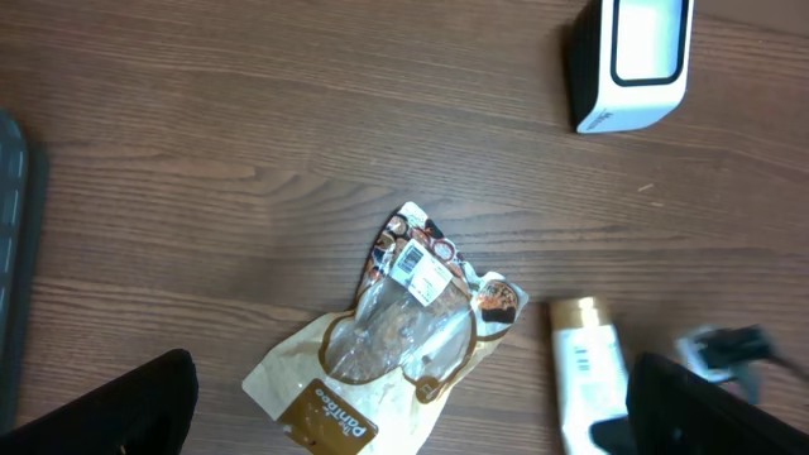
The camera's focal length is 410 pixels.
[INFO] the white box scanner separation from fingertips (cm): 38.8
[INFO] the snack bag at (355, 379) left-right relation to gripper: left
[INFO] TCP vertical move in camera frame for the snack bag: down
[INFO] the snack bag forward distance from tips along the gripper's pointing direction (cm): 18.3
